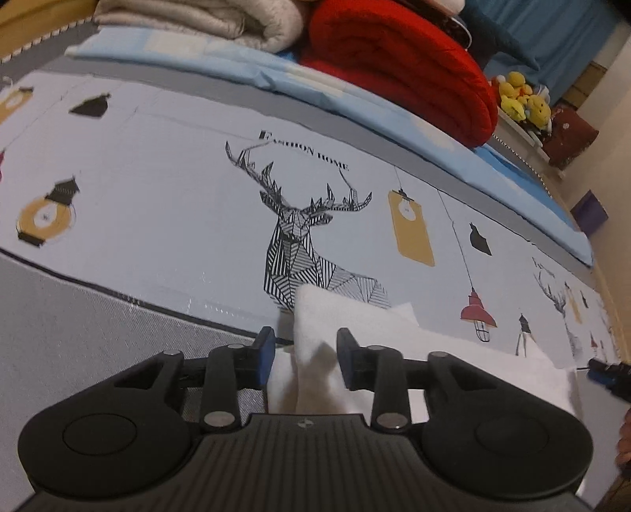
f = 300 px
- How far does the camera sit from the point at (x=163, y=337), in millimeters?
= 178
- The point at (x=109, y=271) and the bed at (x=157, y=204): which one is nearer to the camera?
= point at (x=109, y=271)
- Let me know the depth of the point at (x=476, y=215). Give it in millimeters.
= 492
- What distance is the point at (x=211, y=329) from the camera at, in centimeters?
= 19.6
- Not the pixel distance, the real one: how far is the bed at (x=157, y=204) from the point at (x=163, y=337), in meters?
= 0.122
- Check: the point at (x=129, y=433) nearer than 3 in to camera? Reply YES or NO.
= YES
